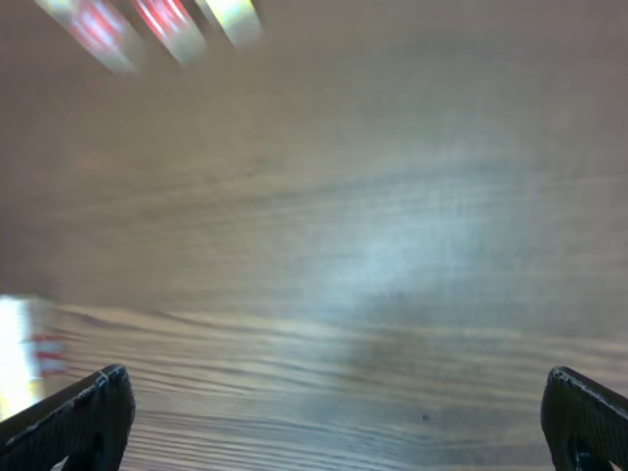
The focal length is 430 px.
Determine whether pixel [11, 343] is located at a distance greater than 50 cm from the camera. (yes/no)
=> No
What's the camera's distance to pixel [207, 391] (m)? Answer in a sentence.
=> The camera is separated from pixel [207, 391] by 0.32 m.
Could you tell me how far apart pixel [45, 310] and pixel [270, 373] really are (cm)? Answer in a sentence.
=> Between pixel [45, 310] and pixel [270, 373], the distance is 19 cm.
